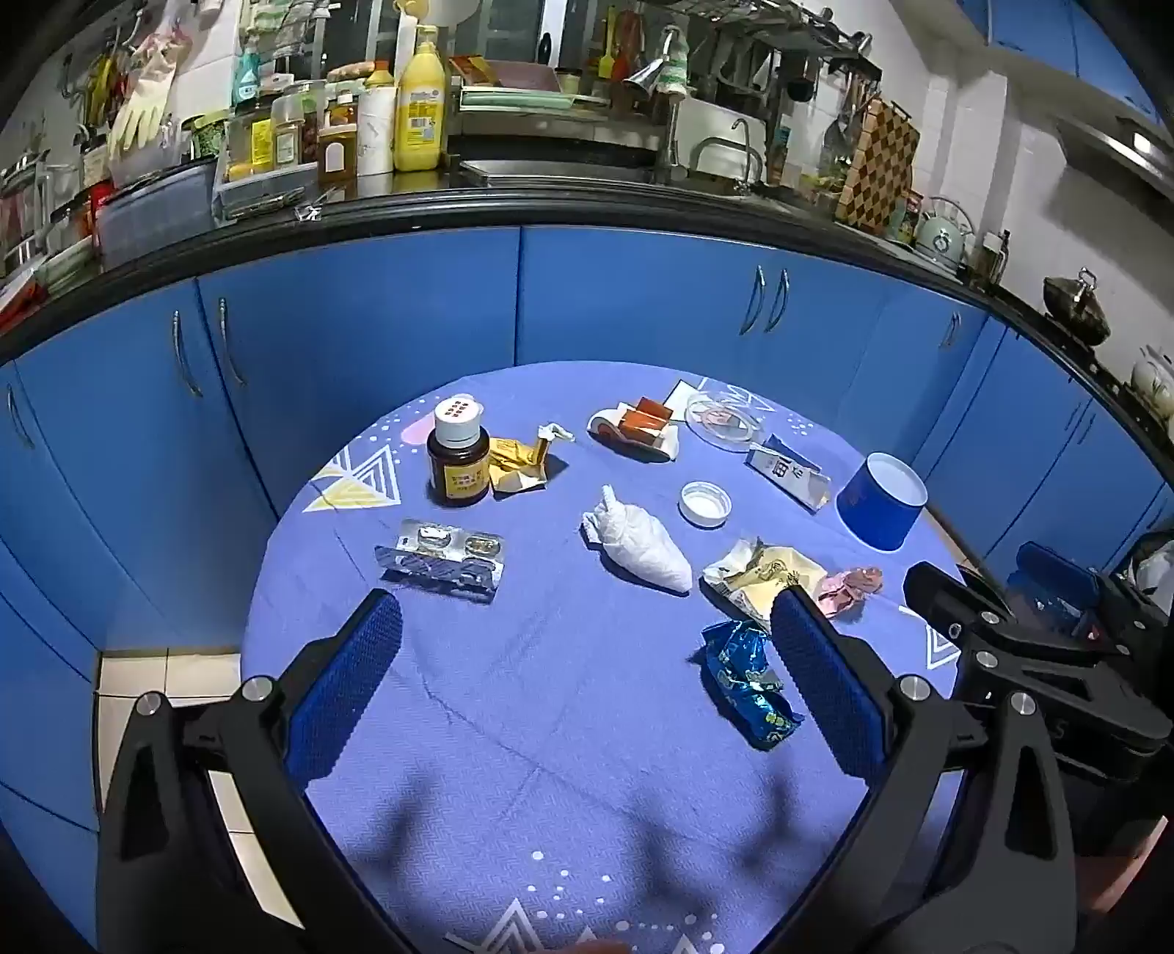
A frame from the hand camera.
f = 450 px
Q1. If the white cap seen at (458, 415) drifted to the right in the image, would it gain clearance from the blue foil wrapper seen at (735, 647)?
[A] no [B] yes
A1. [A] no

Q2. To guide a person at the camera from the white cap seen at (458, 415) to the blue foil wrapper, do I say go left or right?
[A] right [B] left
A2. [A] right

